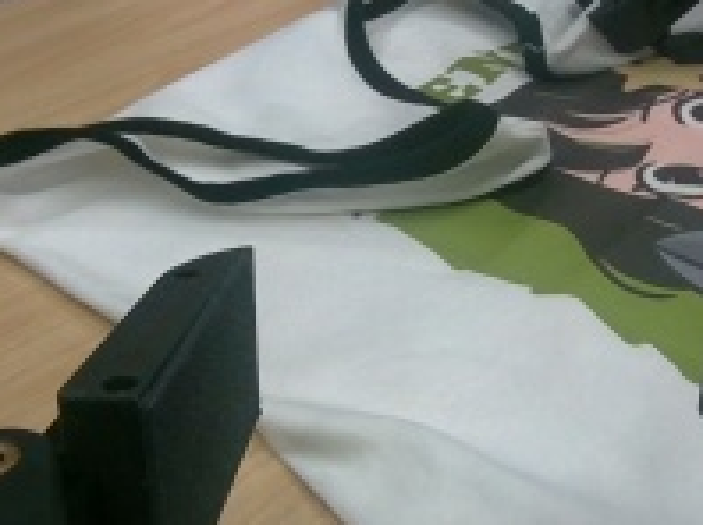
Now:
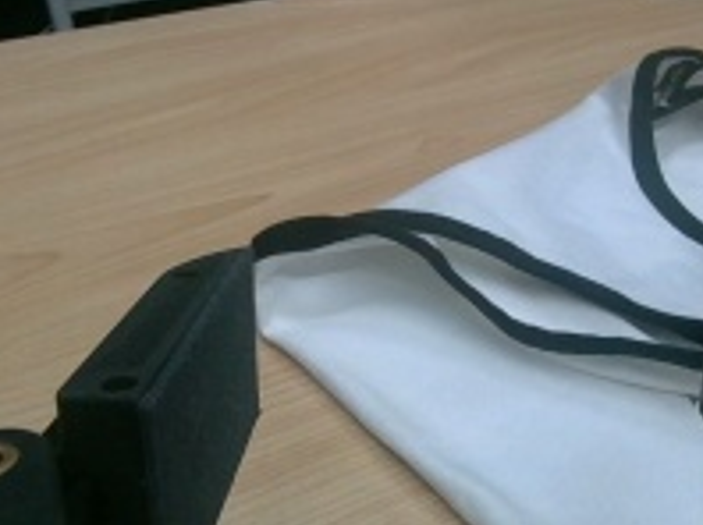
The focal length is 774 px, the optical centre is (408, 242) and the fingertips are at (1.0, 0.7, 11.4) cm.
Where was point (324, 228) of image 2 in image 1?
[33, 141]
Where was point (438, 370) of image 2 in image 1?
[140, 240]
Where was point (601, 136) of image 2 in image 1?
[325, 30]
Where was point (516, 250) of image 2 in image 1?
[213, 131]
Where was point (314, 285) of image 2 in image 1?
[35, 197]
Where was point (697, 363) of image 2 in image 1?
[348, 180]
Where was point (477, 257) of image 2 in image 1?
[179, 145]
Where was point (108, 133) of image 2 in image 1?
out of view
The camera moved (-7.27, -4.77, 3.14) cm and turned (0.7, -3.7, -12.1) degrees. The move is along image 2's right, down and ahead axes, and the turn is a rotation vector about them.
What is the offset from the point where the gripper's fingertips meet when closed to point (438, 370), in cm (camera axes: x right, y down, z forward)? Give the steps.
In image 1: (140, 240)
Lens distortion: small
With the camera's turn undone = (140, 240) rotated by (-0.7, 3.7, 12.1) degrees = (200, 200)
Disparity in x = 200 − 438 = -238 px
Pixels from centre = 200 − 408 = -208 px
Depth = (focal length × move right − pixels from centre × move ahead) / disparity = (774 × (-7.27) − (-208) × 3.14) / (-238) = (-5626.98 − (-653.12)) / (-238) = -4973.86 / (-238) = 20.9 cm
Right of the camera = (x − centre x) × depth / focal length = (438 − 408) × 20.9 / 774 = 0.8 cm
Down from the camera = (y − centre y) × depth / focal length = (370 − 242) × 20.9 / 774 = 3.5 cm
From the fingertips = (right, down, depth) − fingertips = (0.8, 3.5, 20.9) − (1.0, 0.7, 11.4) = (-0.2, 2.8, 9.5) cm
Between the fingers? no
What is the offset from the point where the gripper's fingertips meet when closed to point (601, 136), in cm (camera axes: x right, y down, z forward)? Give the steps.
In image 1: (325, 30)
Lens distortion: small
With the camera's turn undone = (325, 30) rotated by (-0.7, 3.7, 12.1) degrees = (420, 33)
Disparity in x = 420 − 601 = -181 px
Pixels from centre = 420 − 408 = 12 px
Depth = (focal length × move right − pixels from centre × move ahead) / disparity = (774 × (-7.27) − 12 × 3.14) / (-181) = (-5626.98 − 37.68) / (-181) = -5664.66 / (-181) = 31.3 cm
Right of the camera = (x − centre x) × depth / focal length = (601 − 408) × 31.3 / 774 = 7.8 cm
Down from the camera = (y − centre y) × depth / focal length = (136 − 242) × 31.3 / 774 = -4.3 cm
From the fingertips = (right, down, depth) − fingertips = (7.8, -4.3, 31.3) − (1.0, 0.7, 11.4) = (6.8, -5.0, 19.9) cm
Between the fingers? no
